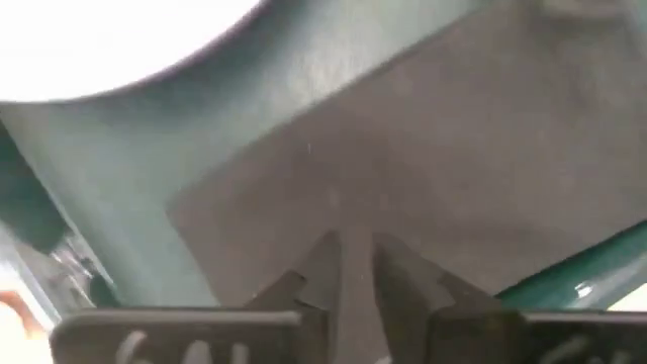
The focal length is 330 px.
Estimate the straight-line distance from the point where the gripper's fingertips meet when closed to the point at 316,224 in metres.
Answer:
0.054

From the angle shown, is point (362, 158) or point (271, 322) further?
point (362, 158)

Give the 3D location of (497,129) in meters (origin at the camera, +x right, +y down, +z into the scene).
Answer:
(0.085, -0.027, 0.161)

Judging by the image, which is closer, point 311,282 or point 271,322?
point 271,322

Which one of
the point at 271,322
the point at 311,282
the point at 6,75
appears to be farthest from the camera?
the point at 6,75

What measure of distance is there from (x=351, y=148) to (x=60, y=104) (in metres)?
0.144

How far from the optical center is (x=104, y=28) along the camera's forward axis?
5.32 inches

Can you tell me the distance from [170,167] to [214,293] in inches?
2.55

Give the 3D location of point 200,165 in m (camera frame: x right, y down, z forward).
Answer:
(-0.061, -0.009, 0.159)

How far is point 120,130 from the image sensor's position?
15.8 centimetres

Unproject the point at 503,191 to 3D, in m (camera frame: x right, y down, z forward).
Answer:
(0.089, 0.004, 0.163)

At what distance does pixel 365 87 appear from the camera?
157 mm

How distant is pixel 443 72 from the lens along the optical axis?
0.514 ft

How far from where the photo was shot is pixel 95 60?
0.132m

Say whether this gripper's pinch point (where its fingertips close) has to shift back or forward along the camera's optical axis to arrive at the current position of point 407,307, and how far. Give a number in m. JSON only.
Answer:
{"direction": "back", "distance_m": 0.038}

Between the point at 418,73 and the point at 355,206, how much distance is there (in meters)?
0.071

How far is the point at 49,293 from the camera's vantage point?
0.512 ft

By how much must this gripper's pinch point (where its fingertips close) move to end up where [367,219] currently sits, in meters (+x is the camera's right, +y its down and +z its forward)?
(0.010, -0.001, 0.052)

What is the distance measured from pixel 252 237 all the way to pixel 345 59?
9.6cm

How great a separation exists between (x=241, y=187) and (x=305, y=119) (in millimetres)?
45

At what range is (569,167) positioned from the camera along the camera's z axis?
6.40 inches

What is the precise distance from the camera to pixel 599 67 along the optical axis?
0.157 m

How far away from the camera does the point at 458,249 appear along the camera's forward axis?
16.1cm

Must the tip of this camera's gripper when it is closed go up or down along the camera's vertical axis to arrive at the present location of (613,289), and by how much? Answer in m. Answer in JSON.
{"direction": "down", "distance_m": 0.032}

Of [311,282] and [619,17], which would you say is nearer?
[311,282]

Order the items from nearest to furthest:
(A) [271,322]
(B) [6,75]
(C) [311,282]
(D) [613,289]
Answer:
(A) [271,322]
(C) [311,282]
(B) [6,75]
(D) [613,289]

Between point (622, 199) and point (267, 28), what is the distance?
19.4 centimetres
